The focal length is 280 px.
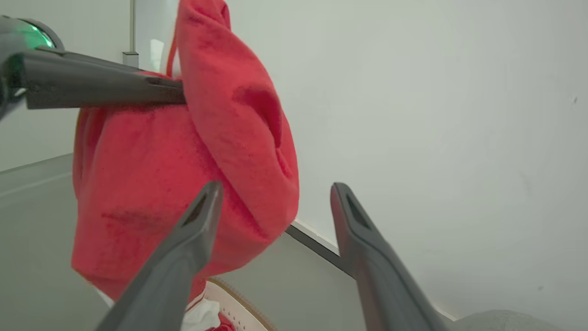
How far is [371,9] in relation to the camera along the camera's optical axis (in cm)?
58.6

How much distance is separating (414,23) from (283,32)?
0.32 m

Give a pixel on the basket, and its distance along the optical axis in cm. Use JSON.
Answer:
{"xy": [248, 308], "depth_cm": 48.1}

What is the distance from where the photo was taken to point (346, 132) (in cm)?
68.9

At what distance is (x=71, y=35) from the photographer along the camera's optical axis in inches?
24.59

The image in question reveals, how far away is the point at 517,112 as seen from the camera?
495mm

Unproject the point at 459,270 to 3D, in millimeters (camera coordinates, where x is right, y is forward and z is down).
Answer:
(373, 622, 238)

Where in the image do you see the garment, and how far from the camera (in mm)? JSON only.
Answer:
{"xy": [146, 184], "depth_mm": 122}

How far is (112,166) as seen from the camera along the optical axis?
12.4 centimetres

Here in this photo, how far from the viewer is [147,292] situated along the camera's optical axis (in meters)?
0.06

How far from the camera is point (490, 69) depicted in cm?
50.1

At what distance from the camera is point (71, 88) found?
11.3 cm

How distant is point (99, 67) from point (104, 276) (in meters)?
0.10

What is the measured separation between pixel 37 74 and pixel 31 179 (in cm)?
98.3

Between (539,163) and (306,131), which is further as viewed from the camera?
(306,131)

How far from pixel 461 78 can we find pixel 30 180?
3.881 feet

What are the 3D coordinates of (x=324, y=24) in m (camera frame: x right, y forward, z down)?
(0.071, 0.649, -0.330)

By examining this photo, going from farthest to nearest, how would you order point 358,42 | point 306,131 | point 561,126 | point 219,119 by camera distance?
1. point 306,131
2. point 358,42
3. point 561,126
4. point 219,119

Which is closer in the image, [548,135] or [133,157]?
[133,157]
